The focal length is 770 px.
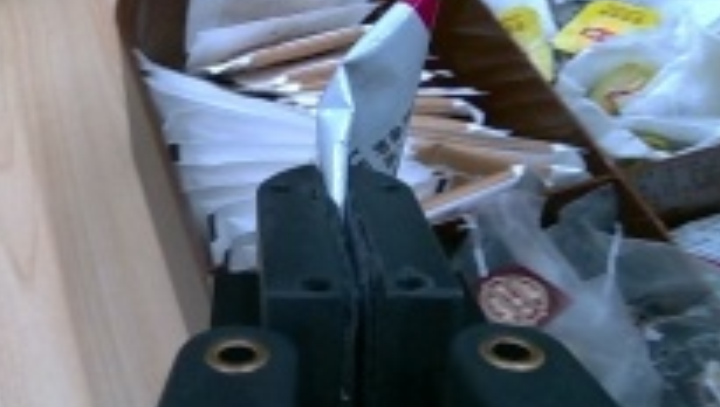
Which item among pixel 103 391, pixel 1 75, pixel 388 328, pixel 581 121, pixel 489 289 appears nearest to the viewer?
pixel 388 328

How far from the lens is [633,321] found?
0.20m

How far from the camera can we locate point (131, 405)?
0.711 feet

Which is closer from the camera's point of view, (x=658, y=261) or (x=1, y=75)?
(x=658, y=261)

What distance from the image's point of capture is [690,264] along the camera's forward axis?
0.21 meters

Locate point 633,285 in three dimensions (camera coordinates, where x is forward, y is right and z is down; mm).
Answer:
(204, 68, 21)

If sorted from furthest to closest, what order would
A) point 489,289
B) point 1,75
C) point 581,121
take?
point 1,75 → point 581,121 → point 489,289

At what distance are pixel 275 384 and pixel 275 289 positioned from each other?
0.01 meters

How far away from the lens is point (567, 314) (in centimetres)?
18.8

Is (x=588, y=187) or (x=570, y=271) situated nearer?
(x=570, y=271)

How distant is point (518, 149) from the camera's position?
0.23 m

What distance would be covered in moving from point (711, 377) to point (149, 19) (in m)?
0.19

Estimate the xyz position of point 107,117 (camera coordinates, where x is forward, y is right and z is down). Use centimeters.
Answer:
(27.9, -9.6, -3.3)

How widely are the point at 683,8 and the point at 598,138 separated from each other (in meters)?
0.07

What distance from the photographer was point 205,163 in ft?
0.68

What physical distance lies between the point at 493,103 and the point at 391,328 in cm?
20.0

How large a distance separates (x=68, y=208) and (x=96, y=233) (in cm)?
1.5

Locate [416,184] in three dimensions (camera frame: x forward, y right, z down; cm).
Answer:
(21.5, 1.5, -0.6)

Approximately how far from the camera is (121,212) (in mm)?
255

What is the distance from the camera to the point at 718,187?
0.874 ft

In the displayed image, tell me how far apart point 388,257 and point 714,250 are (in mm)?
194

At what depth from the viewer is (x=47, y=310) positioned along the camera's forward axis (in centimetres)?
22.9

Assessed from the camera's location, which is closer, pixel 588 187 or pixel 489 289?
pixel 489 289
